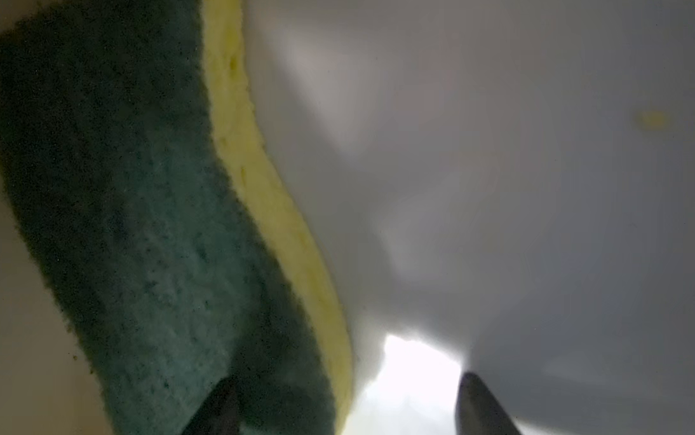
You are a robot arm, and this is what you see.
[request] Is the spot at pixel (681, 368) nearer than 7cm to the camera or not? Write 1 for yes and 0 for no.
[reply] 0
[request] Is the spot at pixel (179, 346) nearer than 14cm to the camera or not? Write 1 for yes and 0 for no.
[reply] 1
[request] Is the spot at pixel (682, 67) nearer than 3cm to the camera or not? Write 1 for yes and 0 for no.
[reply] 0
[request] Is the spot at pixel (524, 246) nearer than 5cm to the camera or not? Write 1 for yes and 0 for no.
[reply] 0
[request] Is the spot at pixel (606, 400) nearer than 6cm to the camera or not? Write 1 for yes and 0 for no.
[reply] 0
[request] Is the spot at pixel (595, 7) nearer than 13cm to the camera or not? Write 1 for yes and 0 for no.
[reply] 1
